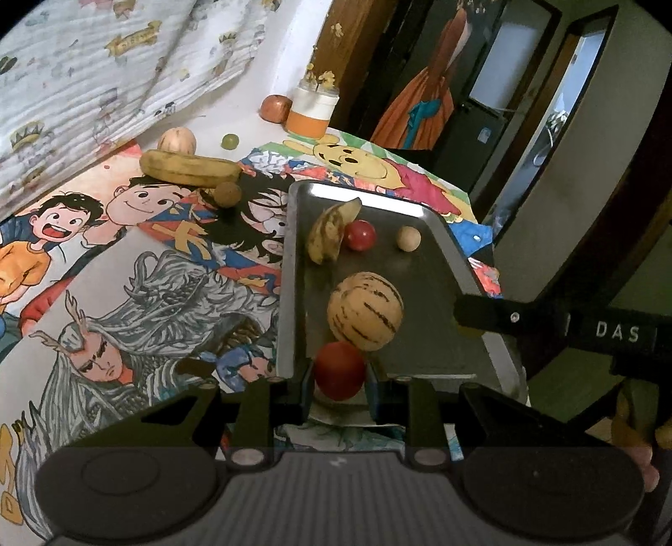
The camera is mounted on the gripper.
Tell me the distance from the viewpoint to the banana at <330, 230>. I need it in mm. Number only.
268
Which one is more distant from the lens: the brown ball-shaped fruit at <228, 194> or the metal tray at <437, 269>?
metal tray
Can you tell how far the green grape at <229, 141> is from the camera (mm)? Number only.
393
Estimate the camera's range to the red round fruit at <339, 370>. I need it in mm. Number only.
144
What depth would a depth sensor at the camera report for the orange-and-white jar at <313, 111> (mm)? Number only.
490
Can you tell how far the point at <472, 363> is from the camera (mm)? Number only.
243
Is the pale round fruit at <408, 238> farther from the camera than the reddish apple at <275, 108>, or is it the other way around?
reddish apple
